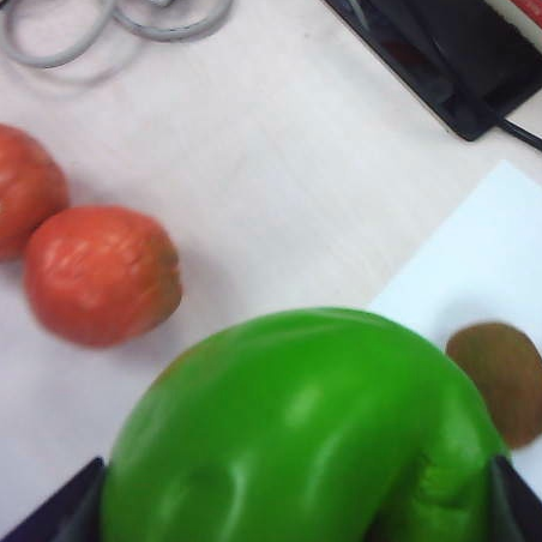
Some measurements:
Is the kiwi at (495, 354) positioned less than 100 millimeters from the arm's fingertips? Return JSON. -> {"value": false}
